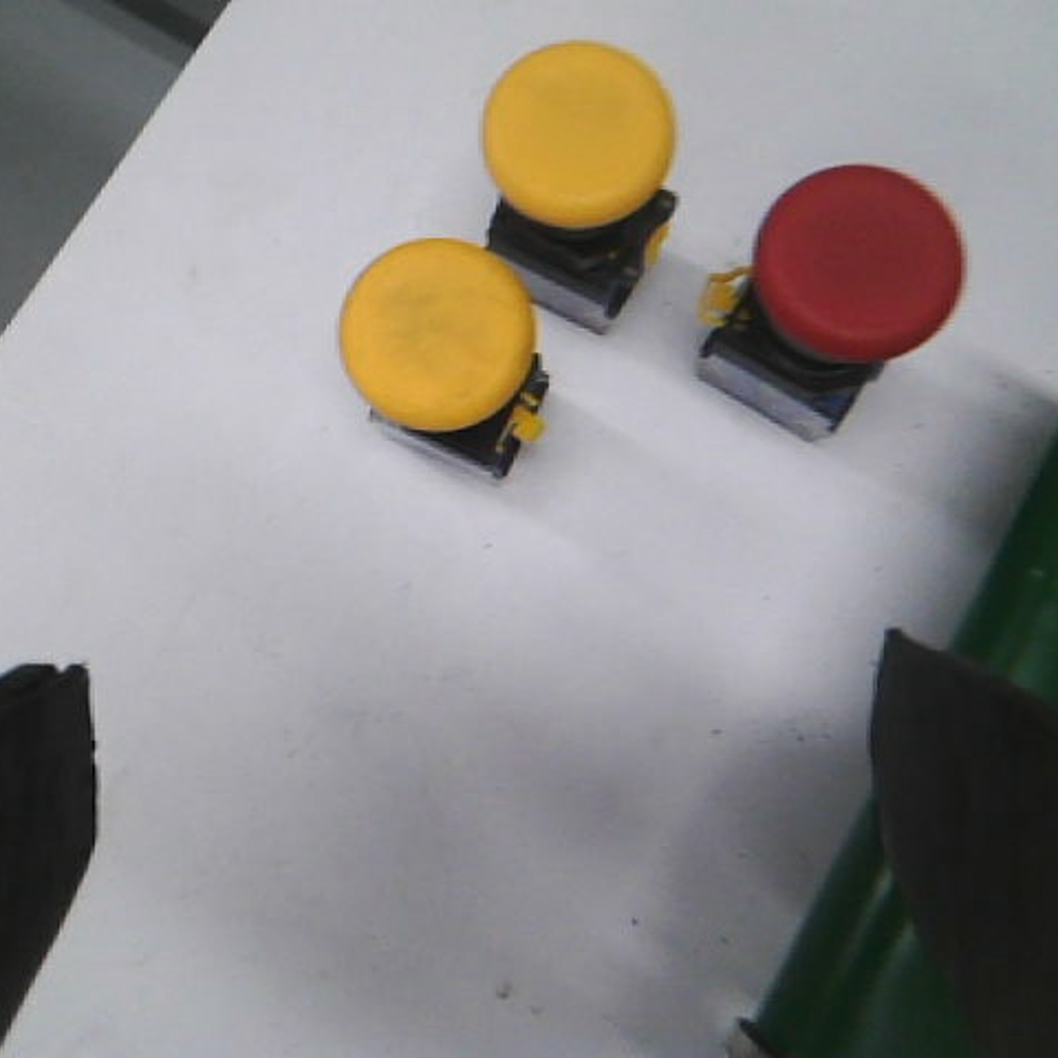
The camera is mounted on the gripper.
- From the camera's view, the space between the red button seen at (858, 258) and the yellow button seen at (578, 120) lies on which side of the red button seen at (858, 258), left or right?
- left
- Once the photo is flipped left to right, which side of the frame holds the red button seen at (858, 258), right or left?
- left
